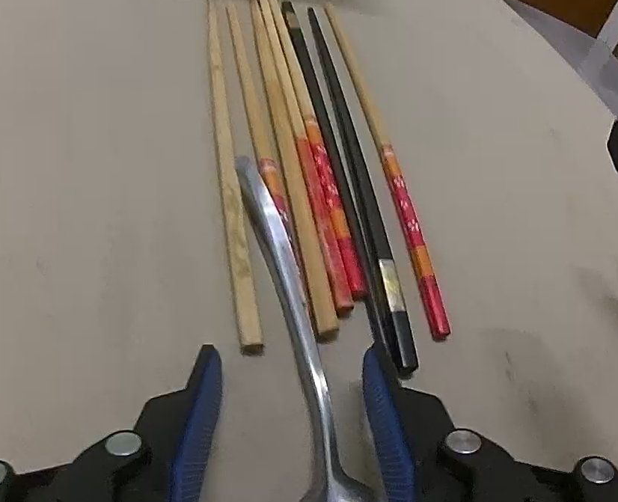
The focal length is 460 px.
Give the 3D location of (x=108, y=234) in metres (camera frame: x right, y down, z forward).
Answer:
(-0.069, -0.005, 0.147)

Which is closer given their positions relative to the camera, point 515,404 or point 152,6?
point 515,404

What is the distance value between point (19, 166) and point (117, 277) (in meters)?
0.070

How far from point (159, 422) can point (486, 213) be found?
16.4cm

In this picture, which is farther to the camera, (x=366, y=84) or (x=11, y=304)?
(x=366, y=84)

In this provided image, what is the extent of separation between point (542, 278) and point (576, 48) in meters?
2.308

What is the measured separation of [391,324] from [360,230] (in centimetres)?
3.9

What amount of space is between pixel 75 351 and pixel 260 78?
15.8 centimetres

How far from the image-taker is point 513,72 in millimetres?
293

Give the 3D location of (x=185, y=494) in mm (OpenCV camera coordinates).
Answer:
(-22, 44, 73)

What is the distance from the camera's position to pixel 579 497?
2.35 inches

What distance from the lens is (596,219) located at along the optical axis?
21.6 centimetres

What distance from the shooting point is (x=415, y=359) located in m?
0.142

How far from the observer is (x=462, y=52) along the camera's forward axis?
11.32 inches

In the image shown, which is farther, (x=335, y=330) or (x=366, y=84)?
(x=366, y=84)

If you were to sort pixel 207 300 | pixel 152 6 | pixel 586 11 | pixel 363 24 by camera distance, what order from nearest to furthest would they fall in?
pixel 207 300
pixel 152 6
pixel 363 24
pixel 586 11

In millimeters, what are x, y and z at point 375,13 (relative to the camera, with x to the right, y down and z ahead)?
(49, -169, 295)

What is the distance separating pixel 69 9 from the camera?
0.746 feet

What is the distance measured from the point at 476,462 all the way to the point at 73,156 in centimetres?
17.1

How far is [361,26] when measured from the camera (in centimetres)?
27.5

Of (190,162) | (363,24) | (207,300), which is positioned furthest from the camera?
(363,24)

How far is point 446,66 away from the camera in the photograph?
0.883 feet

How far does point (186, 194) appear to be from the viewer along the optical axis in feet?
0.540
